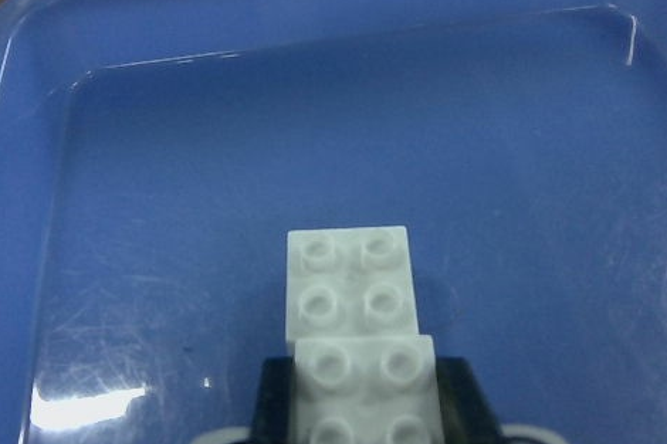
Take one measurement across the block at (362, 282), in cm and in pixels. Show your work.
True span ~ 3.2 cm
Edge pixels: (287, 292), (410, 277)
Span in the image = sqrt((410 - 287)**2 + (292 - 277)**2) = 124 px
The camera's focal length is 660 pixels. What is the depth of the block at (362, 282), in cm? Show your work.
Depth = focal length * true span / span in the image = 660 * 3.2 / 124 = 17.0 cm
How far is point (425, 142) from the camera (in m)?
0.225
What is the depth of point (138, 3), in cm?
24.2
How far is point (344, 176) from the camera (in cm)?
21.7
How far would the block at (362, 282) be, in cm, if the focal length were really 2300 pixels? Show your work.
Depth = focal length * true span / span in the image = 2300 * 3.2 / 124 = 59.4 cm
